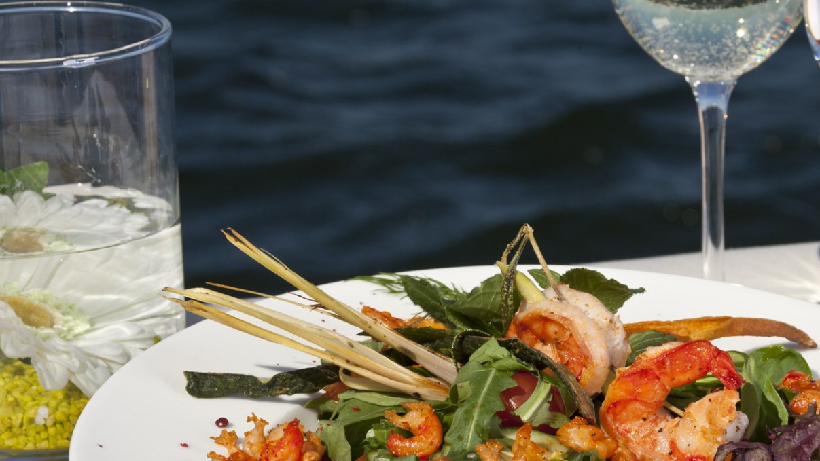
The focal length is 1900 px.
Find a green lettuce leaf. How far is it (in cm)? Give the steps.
Location: (591, 286)
Edges: (528, 270), (643, 292)
Size in pixels = sqrt((643 - 528)^2 + (292 - 270)^2) = 117 px
Actual size: about 3.9 cm
Depth = focal length * actual size / size in pixels = 1900 * 3.9 / 117 = 63.3 cm
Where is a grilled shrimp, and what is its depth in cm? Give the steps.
Location: (574, 335)
Edges: (523, 305), (624, 364)
Size in pixels = sqrt((624 - 523)^2 + (364 - 305)^2) = 117 px
Actual size: about 3.7 cm
Depth = focal length * actual size / size in pixels = 1900 * 3.7 / 117 = 60.1 cm
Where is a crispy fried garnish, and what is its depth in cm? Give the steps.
Location: (723, 328)
Edges: (624, 326), (815, 341)
Size in pixels = sqrt((815 - 624)^2 + (341 - 326)^2) = 192 px
Actual size: about 6.5 cm
Depth = focal length * actual size / size in pixels = 1900 * 6.5 / 192 = 64.3 cm
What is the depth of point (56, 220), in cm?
60.5
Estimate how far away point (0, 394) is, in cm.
59.3
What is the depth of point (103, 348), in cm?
61.0
